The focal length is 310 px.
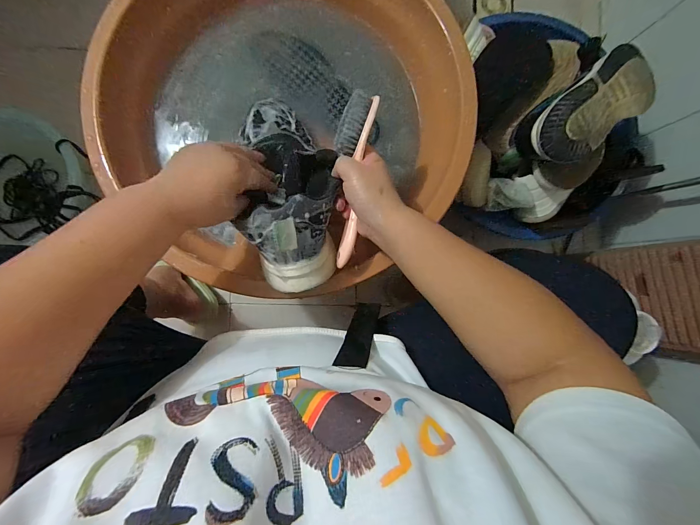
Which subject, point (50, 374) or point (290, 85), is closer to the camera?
point (50, 374)

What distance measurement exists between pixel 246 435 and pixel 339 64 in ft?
1.661

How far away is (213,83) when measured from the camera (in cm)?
46.4

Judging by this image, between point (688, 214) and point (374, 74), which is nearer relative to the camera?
point (374, 74)

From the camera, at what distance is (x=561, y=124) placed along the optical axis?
1.478ft

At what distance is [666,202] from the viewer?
662 mm

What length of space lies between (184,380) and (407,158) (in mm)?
414

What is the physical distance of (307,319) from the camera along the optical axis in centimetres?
78.8

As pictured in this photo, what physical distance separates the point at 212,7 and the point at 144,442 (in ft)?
1.828

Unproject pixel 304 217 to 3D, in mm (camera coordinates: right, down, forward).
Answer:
(-46, -46, 313)

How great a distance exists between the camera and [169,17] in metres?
0.428

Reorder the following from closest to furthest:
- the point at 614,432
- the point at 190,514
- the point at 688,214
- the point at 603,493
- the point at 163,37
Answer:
the point at 190,514
the point at 603,493
the point at 614,432
the point at 163,37
the point at 688,214

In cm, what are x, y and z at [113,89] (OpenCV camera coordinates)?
(-31.0, -22.6, 40.4)

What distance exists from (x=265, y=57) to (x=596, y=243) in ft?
2.874

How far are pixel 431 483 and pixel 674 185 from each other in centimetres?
83.9

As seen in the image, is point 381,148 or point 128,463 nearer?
point 128,463

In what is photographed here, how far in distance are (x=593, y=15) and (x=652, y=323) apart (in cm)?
94.0

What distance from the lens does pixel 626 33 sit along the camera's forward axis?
0.809 meters

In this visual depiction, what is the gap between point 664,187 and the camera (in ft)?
2.184

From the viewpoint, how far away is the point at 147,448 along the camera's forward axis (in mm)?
168

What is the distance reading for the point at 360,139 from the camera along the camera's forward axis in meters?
0.335

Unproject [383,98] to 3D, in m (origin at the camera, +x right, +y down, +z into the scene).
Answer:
(0.052, -0.254, 0.477)

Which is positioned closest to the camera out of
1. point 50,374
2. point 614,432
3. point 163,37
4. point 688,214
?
point 614,432
